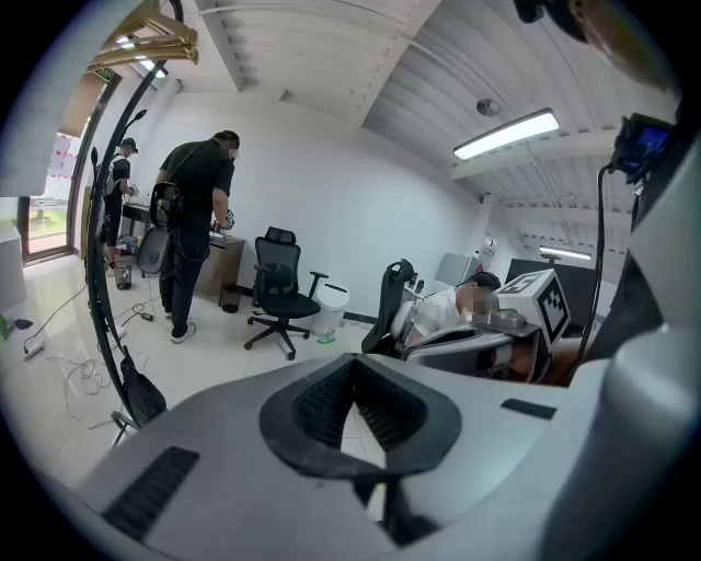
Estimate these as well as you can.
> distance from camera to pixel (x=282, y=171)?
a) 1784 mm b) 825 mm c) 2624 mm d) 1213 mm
a
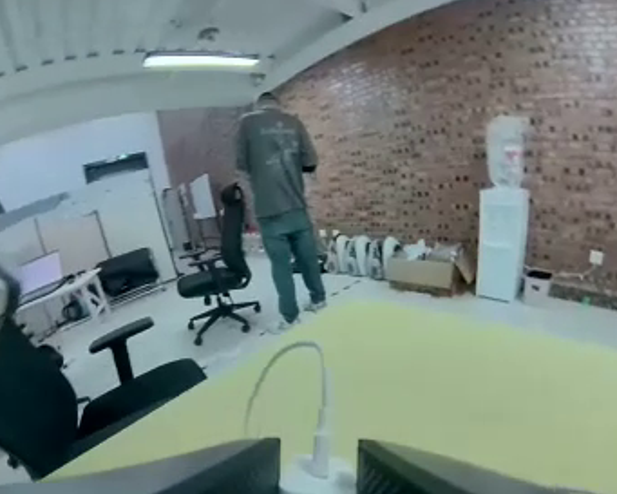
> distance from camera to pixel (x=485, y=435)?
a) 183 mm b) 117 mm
a
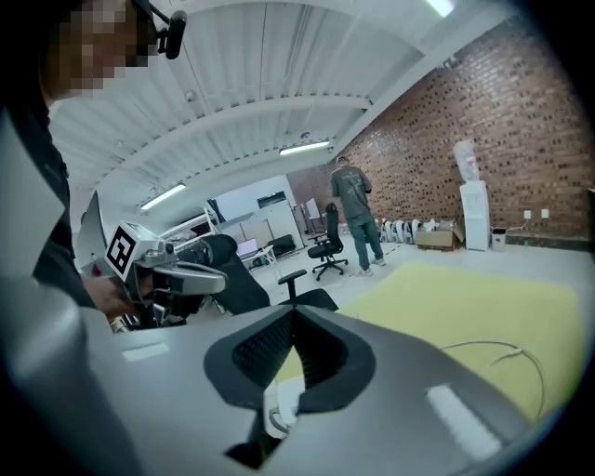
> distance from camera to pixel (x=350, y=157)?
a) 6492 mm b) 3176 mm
b
